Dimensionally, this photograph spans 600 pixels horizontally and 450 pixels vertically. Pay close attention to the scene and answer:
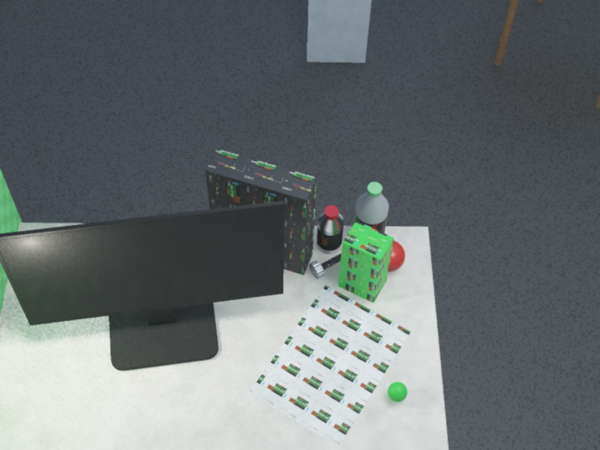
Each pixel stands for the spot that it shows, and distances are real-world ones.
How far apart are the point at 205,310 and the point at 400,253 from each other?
1.415 feet

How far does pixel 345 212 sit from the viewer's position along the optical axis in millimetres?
2924

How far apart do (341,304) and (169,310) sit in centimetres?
36.4

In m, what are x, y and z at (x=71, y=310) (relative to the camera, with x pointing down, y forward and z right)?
(0.166, 1.812, -0.445)

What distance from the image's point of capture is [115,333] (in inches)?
75.63

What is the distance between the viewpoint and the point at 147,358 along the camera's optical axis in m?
1.889

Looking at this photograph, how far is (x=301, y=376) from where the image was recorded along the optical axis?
1884 mm

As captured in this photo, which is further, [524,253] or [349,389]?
[524,253]

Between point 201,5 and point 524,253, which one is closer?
point 524,253

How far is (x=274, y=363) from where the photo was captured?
1.899 metres

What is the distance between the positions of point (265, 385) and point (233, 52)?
1.727m

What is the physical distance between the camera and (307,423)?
1.827 meters

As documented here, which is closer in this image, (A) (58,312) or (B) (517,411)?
(A) (58,312)

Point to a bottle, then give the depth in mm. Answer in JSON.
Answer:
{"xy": [330, 231], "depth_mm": 1977}

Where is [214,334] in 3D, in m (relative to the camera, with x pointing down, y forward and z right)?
(0.226, 1.924, -0.176)

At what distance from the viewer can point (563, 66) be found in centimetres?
329.8

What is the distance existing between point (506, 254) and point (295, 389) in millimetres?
1194

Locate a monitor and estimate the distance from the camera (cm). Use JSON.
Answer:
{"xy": [149, 277], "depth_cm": 175.7}

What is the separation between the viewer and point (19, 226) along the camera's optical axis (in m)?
2.080
